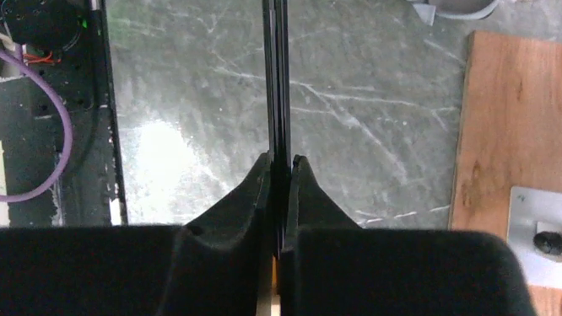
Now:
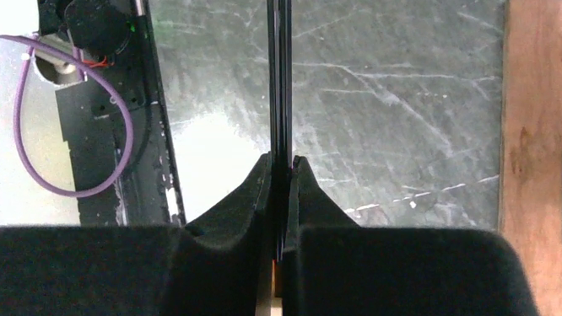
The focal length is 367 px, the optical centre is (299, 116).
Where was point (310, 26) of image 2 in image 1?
hidden
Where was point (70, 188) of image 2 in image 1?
[1, 192]
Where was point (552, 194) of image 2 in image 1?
[497, 228]
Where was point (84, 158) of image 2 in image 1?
[19, 160]
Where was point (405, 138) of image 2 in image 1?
[362, 163]
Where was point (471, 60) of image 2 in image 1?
[433, 89]
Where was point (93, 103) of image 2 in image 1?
[34, 101]
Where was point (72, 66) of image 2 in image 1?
[9, 61]
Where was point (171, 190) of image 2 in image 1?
[116, 200]
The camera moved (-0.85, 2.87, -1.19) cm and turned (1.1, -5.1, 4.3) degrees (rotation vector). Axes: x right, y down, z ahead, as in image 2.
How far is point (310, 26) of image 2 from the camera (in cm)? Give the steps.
Same point in image 1: hidden, so can't triangulate
Depth ~ 44.2 cm
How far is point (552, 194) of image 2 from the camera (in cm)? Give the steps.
Same point in image 1: (497, 228)
Lens distortion: small
Without the rotation = (497, 228) rotated by (-1.1, 5.1, -4.3) degrees = (552, 225)
Parallax in y = 225 - 194 = 31 px
Pixels from centre = 225 - 116 = 109 px
Depth = (focal length * move down - pixels from centre * move ahead) / parallax = (367 * 2.87 - 109 * (-1.19)) / 31 = (1053.29 - (-129.71)) / 31 = 1183 / 31 = 38.2 cm
